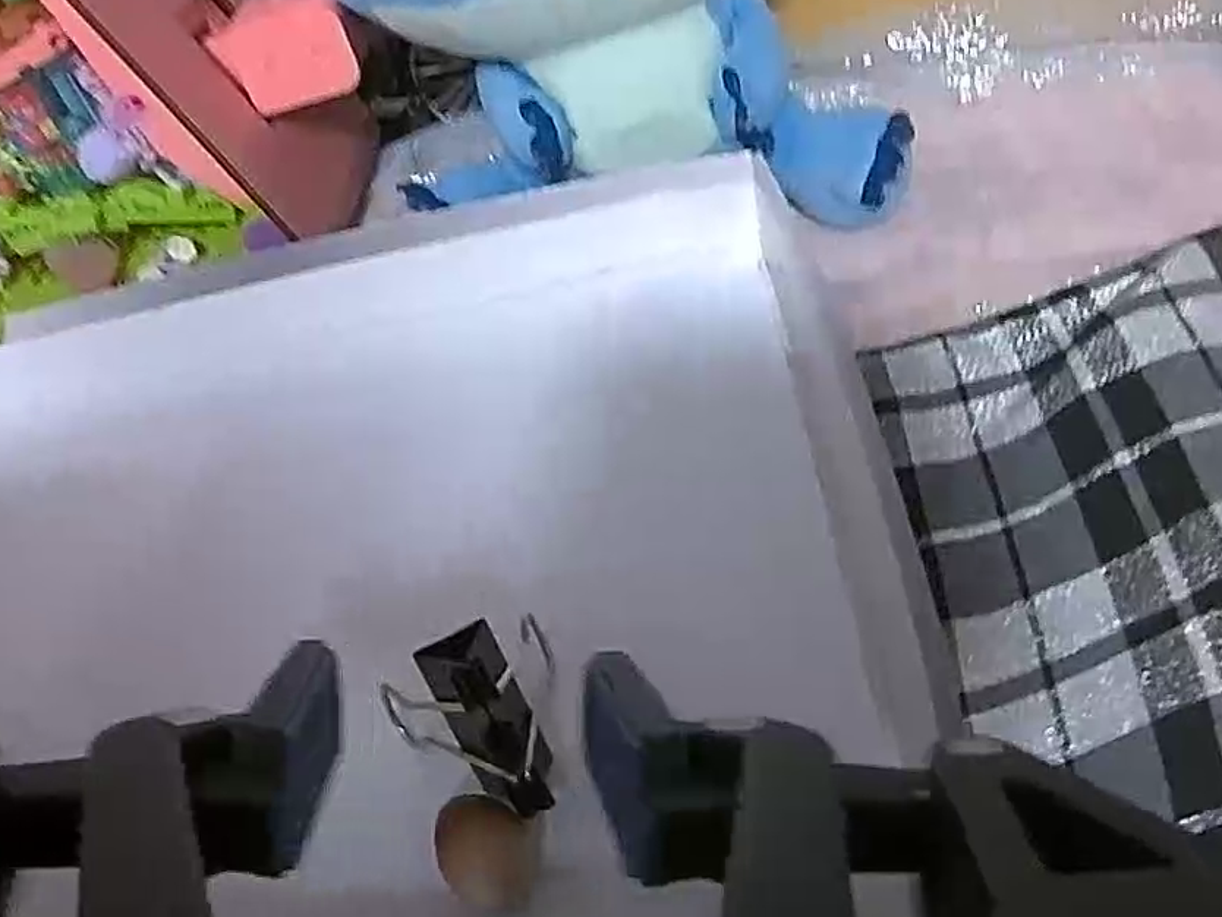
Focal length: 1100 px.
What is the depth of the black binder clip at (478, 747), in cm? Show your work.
Physical span ~ 3.2 cm
Edges: (428, 647), (506, 803)
Span in the image = sqrt((506 - 428)**2 + (803 - 647)**2) = 174 px
Depth = focal length * physical span / span in the image = 1100 * 3.2 / 174 = 20.2 cm
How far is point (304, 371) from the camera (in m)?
0.320
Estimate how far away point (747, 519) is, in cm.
23.8
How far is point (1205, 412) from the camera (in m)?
0.202
